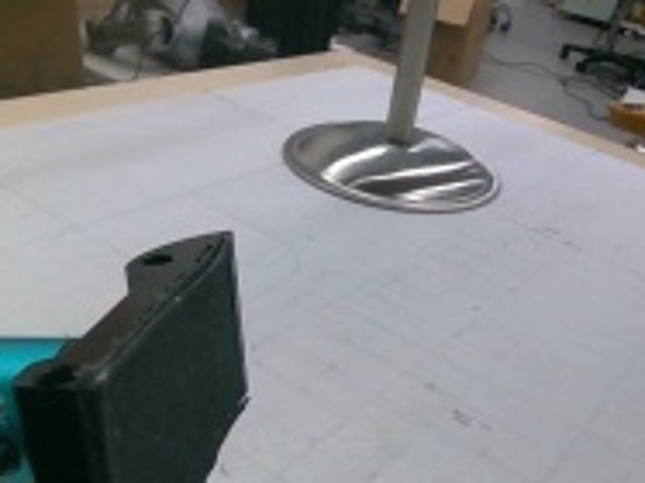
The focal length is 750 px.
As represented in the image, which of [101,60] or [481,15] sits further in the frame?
[481,15]

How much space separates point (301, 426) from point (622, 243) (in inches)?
10.58

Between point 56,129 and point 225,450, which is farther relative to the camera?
point 56,129

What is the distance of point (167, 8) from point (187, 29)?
0.093m

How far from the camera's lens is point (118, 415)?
70mm

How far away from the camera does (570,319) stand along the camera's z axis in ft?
1.173

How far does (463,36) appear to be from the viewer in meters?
2.825

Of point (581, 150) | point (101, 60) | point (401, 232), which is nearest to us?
point (401, 232)

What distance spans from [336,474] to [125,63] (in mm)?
2361

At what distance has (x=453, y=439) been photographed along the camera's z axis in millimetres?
272

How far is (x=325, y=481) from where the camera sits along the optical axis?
0.249 m

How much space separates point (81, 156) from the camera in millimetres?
461

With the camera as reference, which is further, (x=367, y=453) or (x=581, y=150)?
(x=581, y=150)

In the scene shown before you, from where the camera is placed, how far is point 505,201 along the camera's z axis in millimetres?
478

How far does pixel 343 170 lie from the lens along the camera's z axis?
18.50 inches

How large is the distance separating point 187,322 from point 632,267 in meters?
0.387

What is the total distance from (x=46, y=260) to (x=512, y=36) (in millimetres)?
3816

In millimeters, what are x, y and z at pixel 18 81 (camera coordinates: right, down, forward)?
(-806, -434, 2164)

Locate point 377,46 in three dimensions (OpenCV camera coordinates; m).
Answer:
(0.250, -0.856, 3.280)

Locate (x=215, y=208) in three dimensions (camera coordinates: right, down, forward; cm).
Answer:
(-5.6, -1.8, 42.0)

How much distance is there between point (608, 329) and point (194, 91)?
38.8 centimetres

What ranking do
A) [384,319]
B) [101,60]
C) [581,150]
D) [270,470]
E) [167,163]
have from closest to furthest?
1. [270,470]
2. [384,319]
3. [167,163]
4. [581,150]
5. [101,60]

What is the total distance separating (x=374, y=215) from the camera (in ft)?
1.429
